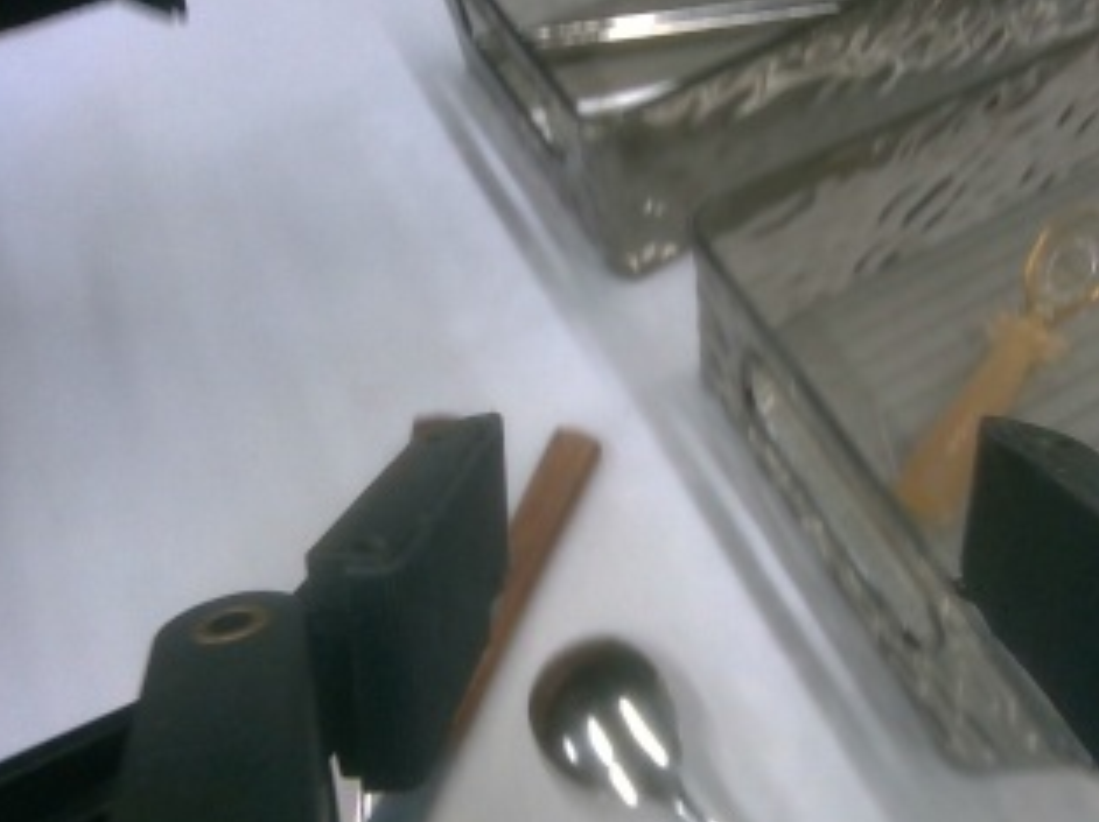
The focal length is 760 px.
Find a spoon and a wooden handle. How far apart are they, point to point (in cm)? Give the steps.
Spoon: at (614, 725), depth: about 21.1 cm
Wooden handle: at (537, 526), depth: about 23.0 cm
Offset in the image plane: about 5.8 cm
Depth offset = 23.0 - 21.1 = 1.9 cm
Total distance = sqrt(offset in the image plane^2 + depth offset^2) = sqrt(5.8^2 + 1.9^2) = 6.1 cm
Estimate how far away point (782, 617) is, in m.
0.224
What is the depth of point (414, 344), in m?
0.273
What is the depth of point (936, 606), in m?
0.160
